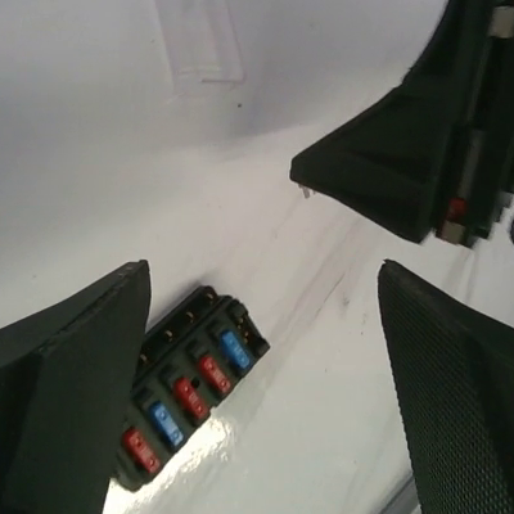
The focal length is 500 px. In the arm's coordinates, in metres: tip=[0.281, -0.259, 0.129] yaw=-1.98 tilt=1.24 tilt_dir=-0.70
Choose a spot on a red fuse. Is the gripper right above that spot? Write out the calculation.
Red fuse: at (188, 397)
Spot straight below the gripper: (89, 294)
Gap right in the image ≈ 0.034 m
Gap up in the image ≈ -0.045 m
Image right, in the arm's axes = (cos(yaw), sin(yaw)) = (cos(-1.98), sin(-1.98)) = (-0.398, -0.917)
Image up, in the arm's axes = (-sin(yaw), cos(yaw)) = (0.917, -0.398)
Move = gap right · image right + gap up · image up = 0.034 · (-0.398, -0.917) + (-0.045) · (0.917, -0.398) = (-0.055, -0.013) m
Goal = tip + move = (0.281, -0.259) + (-0.055, -0.013) = (0.226, -0.272) m
Distance to move = √((-0.055)² + (-0.013)²) = 0.057 m
Lined up (within 0.02 m)? 0.057 ≥ 0.02, so no
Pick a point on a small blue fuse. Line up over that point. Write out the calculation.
Small blue fuse: at (162, 418)
Spot straight below the gripper: (89, 294)
Gap right in the image ≈ 0.023 m
Gap up in the image ≈ -0.053 m
Image right, in the arm's axes = (cos(yaw), sin(yaw)) = (cos(-1.98), sin(-1.98)) = (-0.398, -0.917)
Image up, in the arm's axes = (-sin(yaw), cos(yaw)) = (0.917, -0.398)
Move = gap right · image right + gap up · image up = 0.023 · (-0.398, -0.917) + (-0.053) · (0.917, -0.398) = (-0.058, 0.000) m
Goal = tip + move = (0.281, -0.259) + (-0.058, 0.000) = (0.223, -0.259) m
Distance to move = √((-0.058)² + 0.000²) = 0.058 m
Already lined up (within 0.02 m)? 0.058 ≥ 0.02, so no
